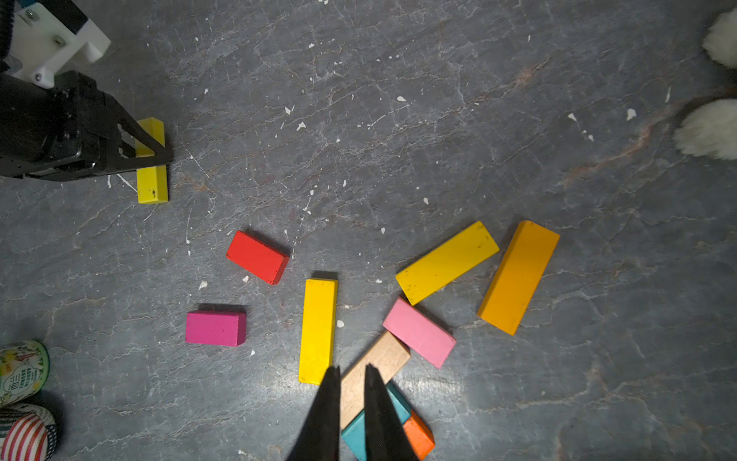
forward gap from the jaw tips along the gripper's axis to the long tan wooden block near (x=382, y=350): 105mm
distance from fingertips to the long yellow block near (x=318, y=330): 164mm
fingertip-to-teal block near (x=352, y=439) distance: 186mm
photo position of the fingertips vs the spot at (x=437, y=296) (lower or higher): lower
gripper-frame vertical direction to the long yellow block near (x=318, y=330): down
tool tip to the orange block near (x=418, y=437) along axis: 64mm
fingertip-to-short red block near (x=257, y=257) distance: 199mm
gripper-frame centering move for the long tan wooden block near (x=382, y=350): 22mm to the right, then 111mm down
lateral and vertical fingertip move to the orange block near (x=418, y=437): 53mm to the right, then 163mm down
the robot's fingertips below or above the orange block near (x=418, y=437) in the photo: above
